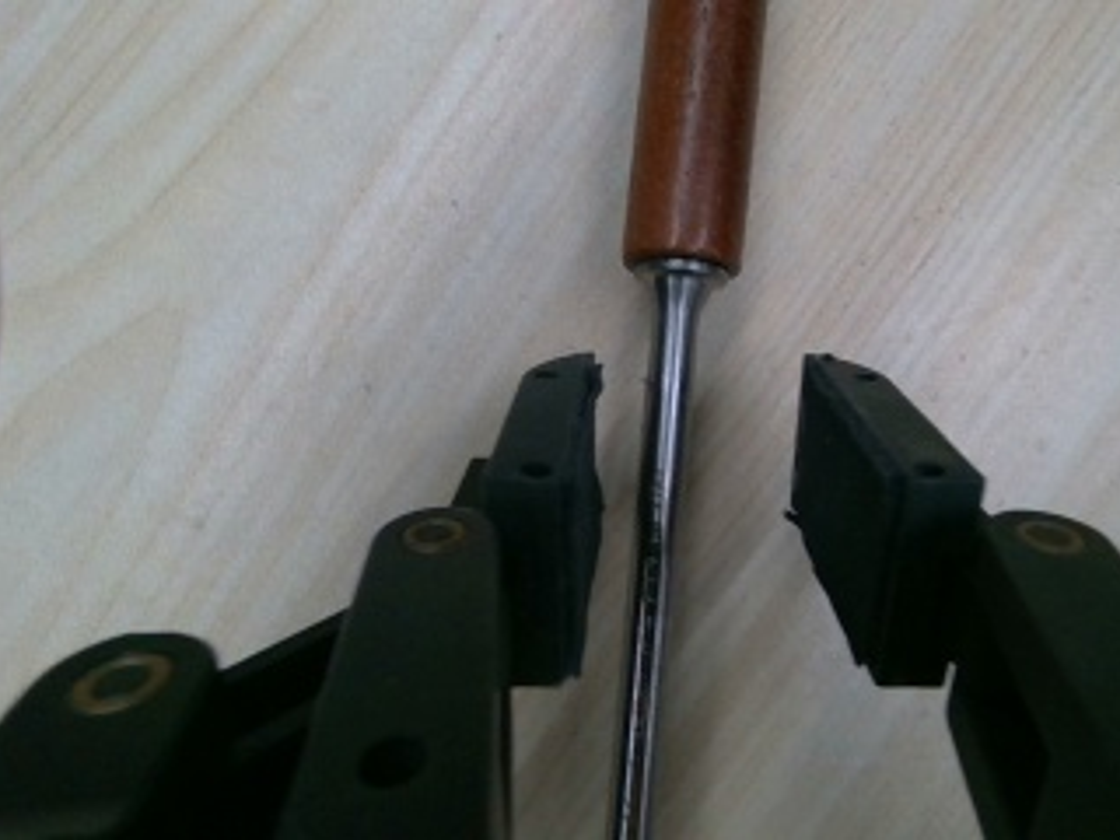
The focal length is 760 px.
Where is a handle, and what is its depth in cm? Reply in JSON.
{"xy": [701, 61], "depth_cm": 9.5}
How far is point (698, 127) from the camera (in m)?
0.100
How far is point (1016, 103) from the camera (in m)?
0.125
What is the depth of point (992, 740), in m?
0.069
